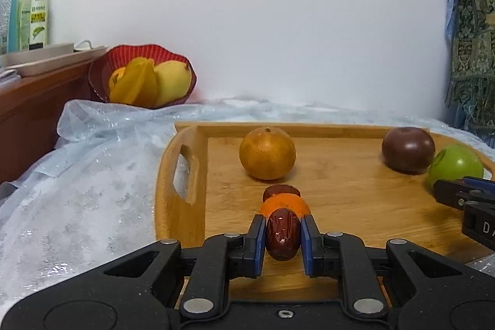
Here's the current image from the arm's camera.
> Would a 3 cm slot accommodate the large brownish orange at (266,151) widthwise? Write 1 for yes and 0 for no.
0
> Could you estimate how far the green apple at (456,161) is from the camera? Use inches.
9.7 in
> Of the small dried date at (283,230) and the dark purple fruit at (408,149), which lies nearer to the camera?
the small dried date
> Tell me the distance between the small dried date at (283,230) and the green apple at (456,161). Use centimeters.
20.1 cm
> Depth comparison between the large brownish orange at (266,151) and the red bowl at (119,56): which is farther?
the red bowl
